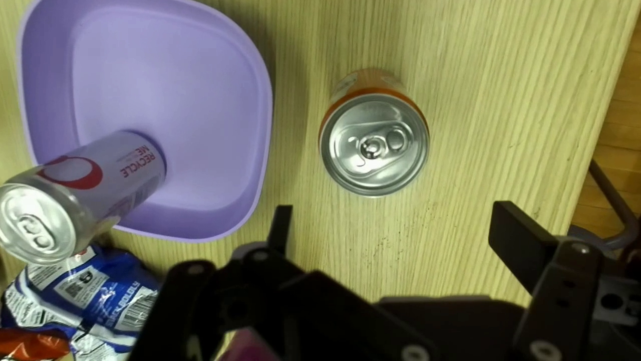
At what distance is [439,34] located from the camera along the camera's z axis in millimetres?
255

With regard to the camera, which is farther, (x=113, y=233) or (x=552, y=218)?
(x=113, y=233)

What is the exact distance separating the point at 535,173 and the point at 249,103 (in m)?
0.230

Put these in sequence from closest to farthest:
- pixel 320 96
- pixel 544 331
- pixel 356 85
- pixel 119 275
1. pixel 544 331
2. pixel 356 85
3. pixel 320 96
4. pixel 119 275

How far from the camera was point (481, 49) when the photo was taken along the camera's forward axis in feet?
0.843

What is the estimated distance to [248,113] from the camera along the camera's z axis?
0.285 meters

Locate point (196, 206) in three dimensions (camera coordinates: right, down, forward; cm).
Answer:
(-11.1, 2.7, 31.9)

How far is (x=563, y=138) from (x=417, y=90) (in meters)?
0.116

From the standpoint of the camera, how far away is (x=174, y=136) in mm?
297

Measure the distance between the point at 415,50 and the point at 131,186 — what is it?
22.2cm

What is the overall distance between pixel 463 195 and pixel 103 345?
0.330 metres

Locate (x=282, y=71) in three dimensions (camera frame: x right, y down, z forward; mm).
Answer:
(-31, -78, 274)

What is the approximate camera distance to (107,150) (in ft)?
0.843

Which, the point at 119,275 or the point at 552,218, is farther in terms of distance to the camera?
the point at 119,275

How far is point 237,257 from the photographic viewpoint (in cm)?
11.5

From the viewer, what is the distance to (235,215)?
30.2cm

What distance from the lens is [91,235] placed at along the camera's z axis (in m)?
0.222
